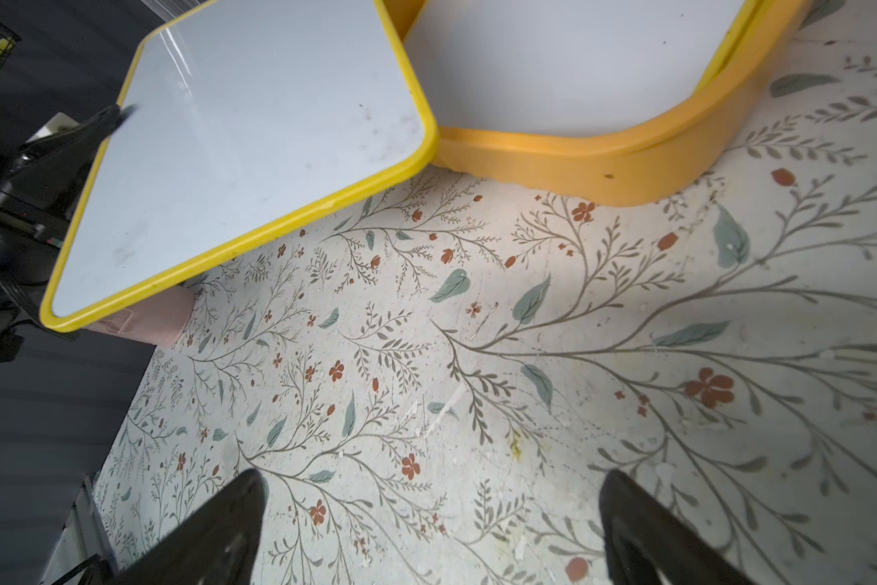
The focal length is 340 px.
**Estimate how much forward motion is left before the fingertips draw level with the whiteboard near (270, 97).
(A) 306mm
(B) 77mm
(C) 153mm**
C

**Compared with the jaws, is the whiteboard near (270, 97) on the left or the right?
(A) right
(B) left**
B

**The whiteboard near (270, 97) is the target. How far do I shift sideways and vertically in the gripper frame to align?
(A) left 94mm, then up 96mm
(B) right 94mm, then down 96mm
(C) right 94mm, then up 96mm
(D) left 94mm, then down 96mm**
A

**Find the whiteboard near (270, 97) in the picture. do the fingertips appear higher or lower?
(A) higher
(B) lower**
B

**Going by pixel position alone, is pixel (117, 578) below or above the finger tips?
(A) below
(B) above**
A

